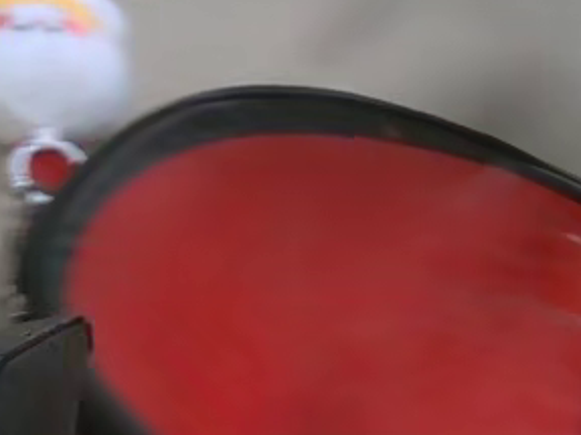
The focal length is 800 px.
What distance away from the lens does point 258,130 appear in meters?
0.263

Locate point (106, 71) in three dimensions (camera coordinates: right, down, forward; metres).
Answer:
(-0.059, -0.047, 0.262)

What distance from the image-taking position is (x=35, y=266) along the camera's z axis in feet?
0.668

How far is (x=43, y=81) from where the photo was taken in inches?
9.84

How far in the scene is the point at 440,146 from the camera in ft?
0.895

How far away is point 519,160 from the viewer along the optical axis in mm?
271

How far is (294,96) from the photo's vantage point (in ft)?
0.913

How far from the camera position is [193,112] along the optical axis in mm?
263

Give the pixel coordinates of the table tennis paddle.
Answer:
(330, 334)

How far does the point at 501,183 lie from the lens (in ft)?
0.865

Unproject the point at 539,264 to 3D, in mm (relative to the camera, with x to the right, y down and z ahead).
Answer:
(75, 14, 243)
